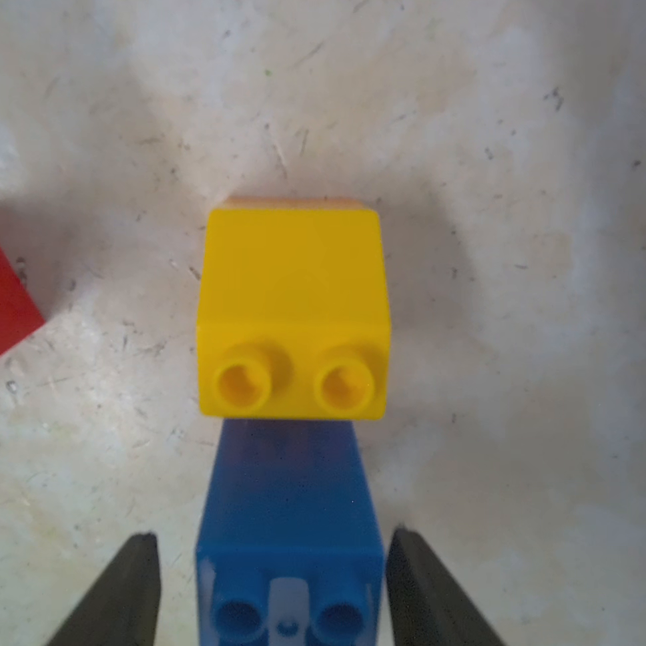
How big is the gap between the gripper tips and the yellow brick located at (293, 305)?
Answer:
5.1 centimetres, roughly.
